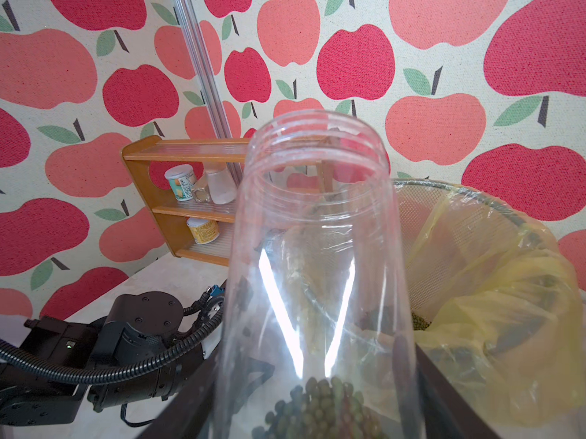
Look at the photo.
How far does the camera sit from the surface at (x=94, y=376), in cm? 23.6 centimetres
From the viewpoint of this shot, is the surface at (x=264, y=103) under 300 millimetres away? no
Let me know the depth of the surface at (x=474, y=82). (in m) 0.408 metres
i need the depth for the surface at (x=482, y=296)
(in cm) 18.3 centimetres
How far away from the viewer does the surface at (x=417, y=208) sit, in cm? 33.0 centimetres
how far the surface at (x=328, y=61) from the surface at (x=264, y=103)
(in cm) 24.1 centimetres
